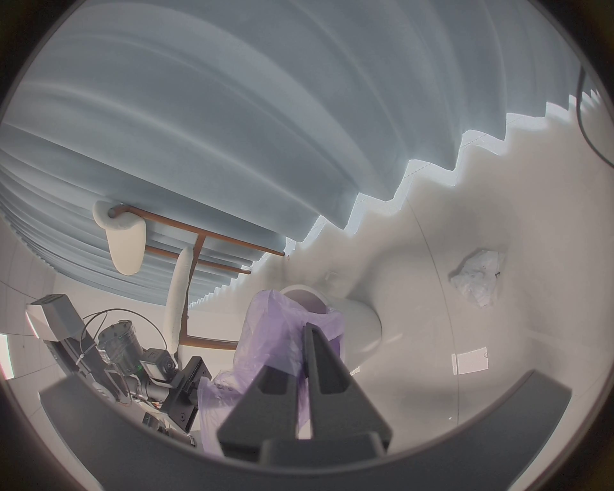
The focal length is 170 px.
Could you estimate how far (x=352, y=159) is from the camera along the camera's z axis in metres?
0.33

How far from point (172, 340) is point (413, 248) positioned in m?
0.70

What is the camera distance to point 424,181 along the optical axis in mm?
415

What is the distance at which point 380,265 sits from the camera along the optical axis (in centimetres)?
45.9

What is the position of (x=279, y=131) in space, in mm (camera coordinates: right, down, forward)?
(-62, -257, 325)

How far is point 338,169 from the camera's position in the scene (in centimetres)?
45.3

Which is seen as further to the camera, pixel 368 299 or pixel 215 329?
pixel 215 329

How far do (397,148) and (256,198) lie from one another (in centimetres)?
43.7

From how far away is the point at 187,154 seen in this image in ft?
1.12

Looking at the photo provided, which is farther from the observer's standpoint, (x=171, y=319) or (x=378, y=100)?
(x=171, y=319)

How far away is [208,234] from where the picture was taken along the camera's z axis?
1.860 feet

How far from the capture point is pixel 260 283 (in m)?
0.90

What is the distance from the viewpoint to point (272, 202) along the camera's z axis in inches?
21.31

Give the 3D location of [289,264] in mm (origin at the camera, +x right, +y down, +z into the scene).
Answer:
(-81, 84, 759)

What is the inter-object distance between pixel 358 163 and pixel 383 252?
0.859 feet

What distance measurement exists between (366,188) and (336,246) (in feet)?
0.74

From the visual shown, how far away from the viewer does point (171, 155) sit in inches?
12.55

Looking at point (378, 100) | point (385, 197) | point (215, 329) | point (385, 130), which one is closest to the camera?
point (378, 100)

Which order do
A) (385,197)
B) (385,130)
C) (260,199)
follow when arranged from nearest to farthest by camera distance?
(385,130) < (385,197) < (260,199)

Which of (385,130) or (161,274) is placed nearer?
(385,130)

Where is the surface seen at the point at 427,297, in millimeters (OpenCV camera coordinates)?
(297, 125, 344)

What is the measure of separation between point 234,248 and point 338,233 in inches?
20.40

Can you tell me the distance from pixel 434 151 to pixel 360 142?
0.723 ft
